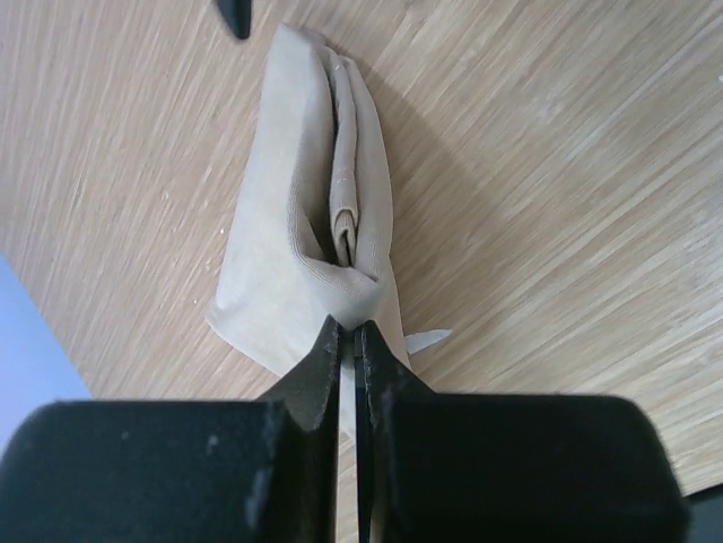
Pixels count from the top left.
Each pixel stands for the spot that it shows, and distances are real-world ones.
[request] How far is the spot at <290, 384> from the spot at <249, 147>? Reply in plain English.
[reply] That's roughly 10.5 inches.
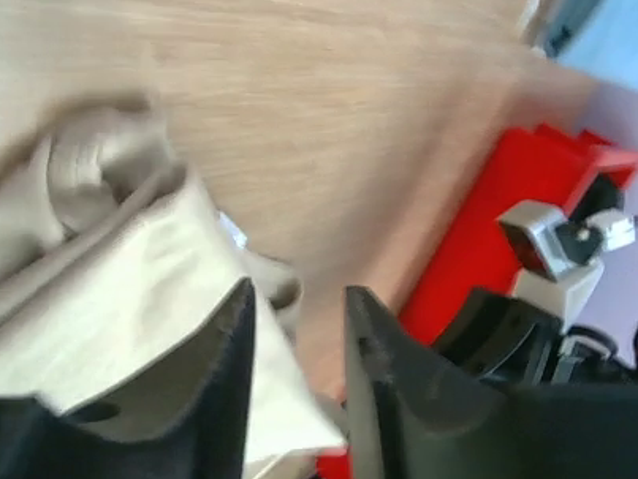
[request] How far is the spot at <254, 188> from the spot at <469, 90>? Reply in plain English.
[reply] That's roughly 7.6 inches.
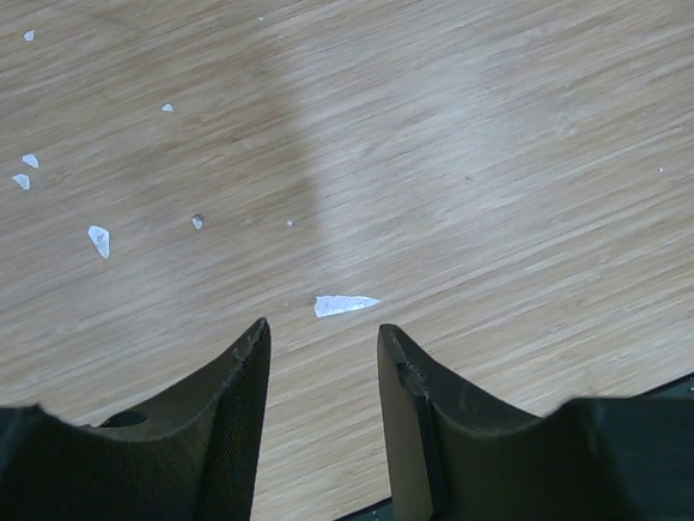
[request] How far is the spot at <645, 288> from the spot at <172, 397>? Reply in plain English.
[reply] That's roughly 11.6 inches.
